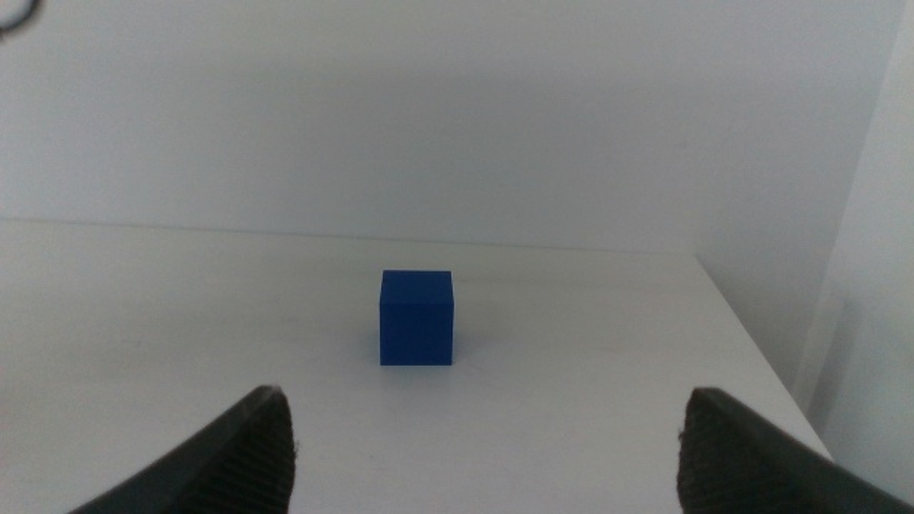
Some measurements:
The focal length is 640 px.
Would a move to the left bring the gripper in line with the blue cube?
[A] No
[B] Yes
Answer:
[B]
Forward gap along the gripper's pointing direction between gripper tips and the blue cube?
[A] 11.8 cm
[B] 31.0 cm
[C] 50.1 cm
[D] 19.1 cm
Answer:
[B]
